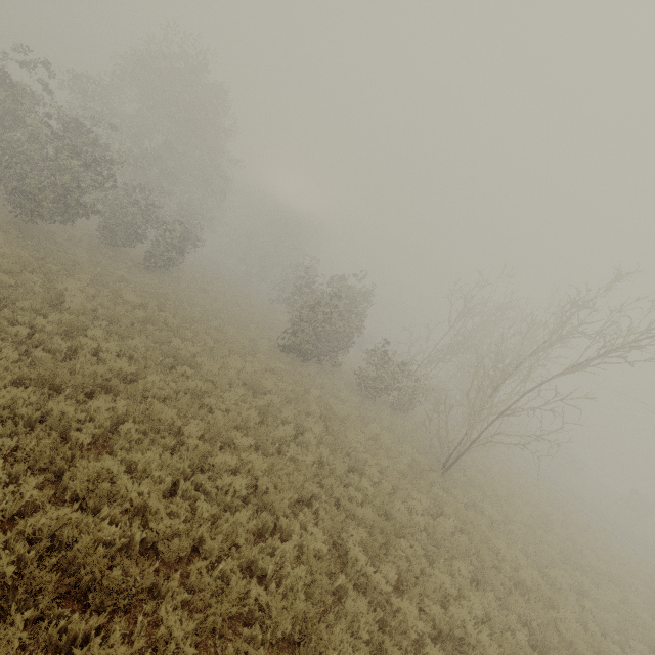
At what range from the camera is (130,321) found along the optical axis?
37.4 feet

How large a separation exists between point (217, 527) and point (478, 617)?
19.7ft

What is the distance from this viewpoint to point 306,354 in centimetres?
2016

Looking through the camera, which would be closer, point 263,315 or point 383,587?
point 383,587

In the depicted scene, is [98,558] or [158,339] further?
[158,339]

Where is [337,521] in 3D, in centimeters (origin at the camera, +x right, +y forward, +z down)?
(22, 727, 430)

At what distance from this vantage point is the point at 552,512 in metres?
17.7

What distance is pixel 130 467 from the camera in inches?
247

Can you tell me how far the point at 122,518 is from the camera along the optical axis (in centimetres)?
498

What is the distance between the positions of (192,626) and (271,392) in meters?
9.22

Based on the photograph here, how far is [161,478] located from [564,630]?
1000cm

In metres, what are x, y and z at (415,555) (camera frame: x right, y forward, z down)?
(2.18, 8.15, 5.67)

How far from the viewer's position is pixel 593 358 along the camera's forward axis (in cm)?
1224

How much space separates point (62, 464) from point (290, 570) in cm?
419

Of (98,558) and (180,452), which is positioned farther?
(180,452)

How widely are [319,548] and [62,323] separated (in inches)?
348

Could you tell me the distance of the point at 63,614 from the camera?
3.80 metres

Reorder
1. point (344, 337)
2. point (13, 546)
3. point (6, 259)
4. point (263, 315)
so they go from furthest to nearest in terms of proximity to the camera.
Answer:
point (263, 315), point (344, 337), point (6, 259), point (13, 546)

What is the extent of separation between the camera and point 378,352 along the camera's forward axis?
20.8m

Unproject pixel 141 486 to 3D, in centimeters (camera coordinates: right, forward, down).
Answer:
(-315, 555, 270)

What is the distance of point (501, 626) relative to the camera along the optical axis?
23.4 ft

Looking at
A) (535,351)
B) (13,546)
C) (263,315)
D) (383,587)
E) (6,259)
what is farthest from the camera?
(263,315)

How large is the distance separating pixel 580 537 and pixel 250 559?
1788 cm
